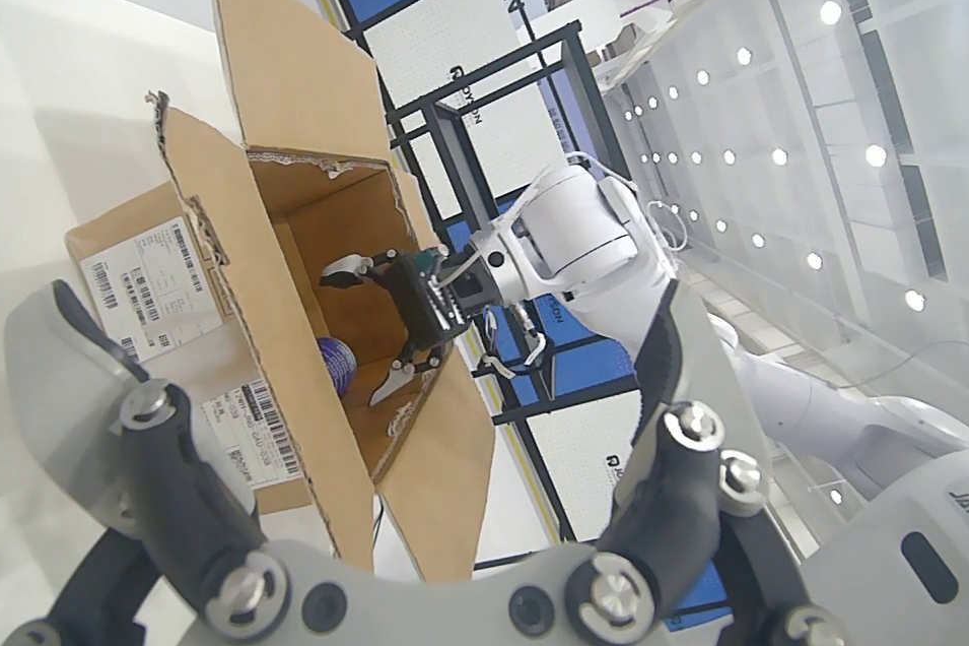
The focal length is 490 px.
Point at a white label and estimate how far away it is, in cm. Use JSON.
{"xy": [149, 288], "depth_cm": 31.7}
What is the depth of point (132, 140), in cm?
42.8
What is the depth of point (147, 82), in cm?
47.0
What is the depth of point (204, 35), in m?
0.590
